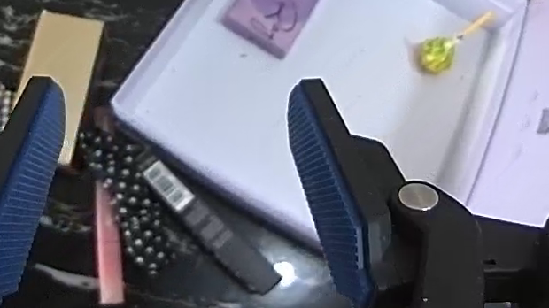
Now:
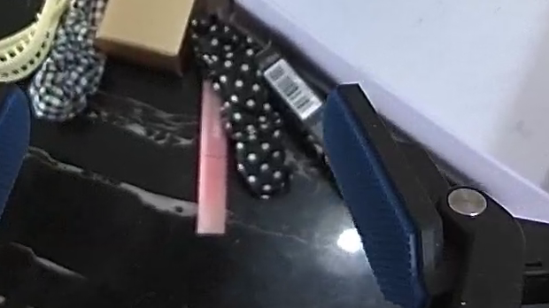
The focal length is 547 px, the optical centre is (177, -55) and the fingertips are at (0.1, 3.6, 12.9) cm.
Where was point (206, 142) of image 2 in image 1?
[101, 229]
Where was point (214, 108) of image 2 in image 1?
[106, 201]
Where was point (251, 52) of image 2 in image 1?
[130, 158]
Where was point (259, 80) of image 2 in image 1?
[138, 180]
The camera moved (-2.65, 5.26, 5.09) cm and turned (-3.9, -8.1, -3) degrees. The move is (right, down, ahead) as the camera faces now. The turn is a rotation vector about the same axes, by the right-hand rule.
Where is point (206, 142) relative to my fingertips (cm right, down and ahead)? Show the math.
In image 1: (101, 229)
Lens distortion: too large to triangulate
Depth ≈ 26.7 cm
Right of the camera ≈ 1.5 cm
Down from the camera ≈ 10.0 cm
Offset = (right, down, depth) − fingertips = (1.5, 10.0, 26.7) − (0.1, 3.6, 12.9) = (1.4, 6.4, 13.8) cm
If I closed now, would that point be between the fingertips? no
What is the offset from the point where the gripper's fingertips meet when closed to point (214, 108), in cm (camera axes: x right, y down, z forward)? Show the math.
In image 1: (106, 201)
Lens distortion: too large to triangulate
Depth ≈ 27.5 cm
Right of the camera ≈ 1.9 cm
Down from the camera ≈ 8.4 cm
Offset = (right, down, depth) − fingertips = (1.9, 8.4, 27.5) − (0.1, 3.6, 12.9) = (1.8, 4.8, 14.6) cm
If I closed now, would that point be between the fingertips? no
